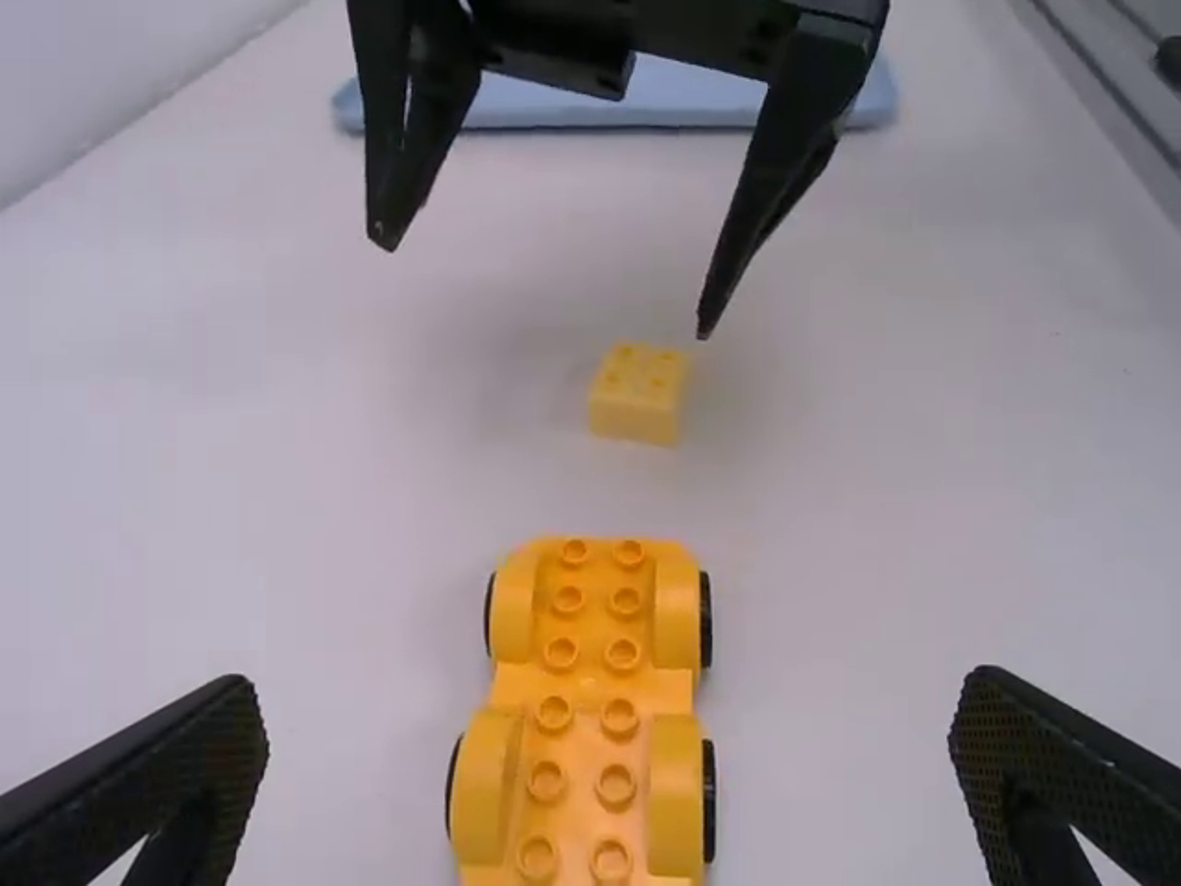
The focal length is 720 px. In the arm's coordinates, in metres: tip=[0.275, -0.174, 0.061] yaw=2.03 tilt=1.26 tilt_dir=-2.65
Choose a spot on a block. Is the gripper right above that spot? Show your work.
Block: pixel (637, 388)
Spot straight below the gripper: (657, 884)
Offset right in the picture ~ 0.002 m
Offset up in the picture ~ 0.159 m
Picture right, in the arm's axes = (cos(yaw), sin(yaw)) = (cos(2.03), sin(2.03)) = (-0.443, 0.896)
Picture up, in the arm's axes = (-sin(yaw), cos(yaw)) = (-0.896, -0.443)
Move = offset right * picture right + offset up * picture up = 0.002 * (-0.443, 0.896) + 0.159 * (-0.896, -0.443) = (-0.143, -0.069) m
Target = tip + move = (0.275, -0.174) + (-0.143, -0.069) = (0.132, -0.243) m
Length of the move = sqrt((-0.143)**2 + (-0.069)**2) = 0.159 m
Lined up (within 0.02 m)? 0.159 >= 0.02, so no
